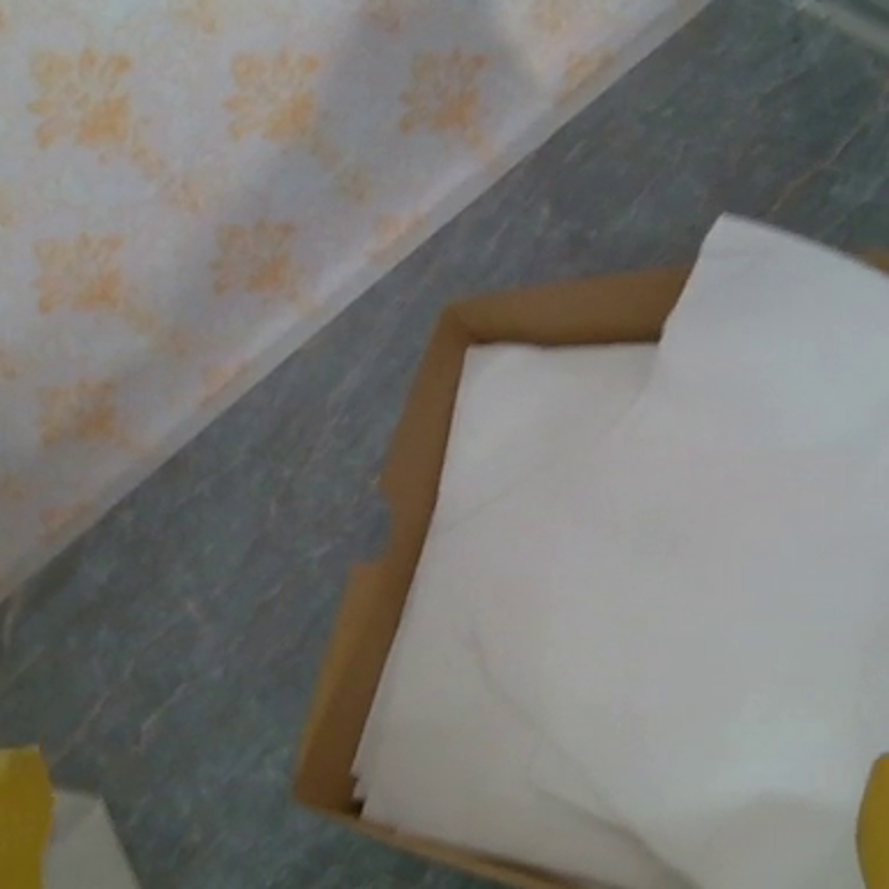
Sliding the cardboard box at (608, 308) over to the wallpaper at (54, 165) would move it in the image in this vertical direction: up.
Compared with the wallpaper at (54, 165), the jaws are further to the right in the image.
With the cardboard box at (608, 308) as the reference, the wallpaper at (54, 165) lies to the left in the picture.
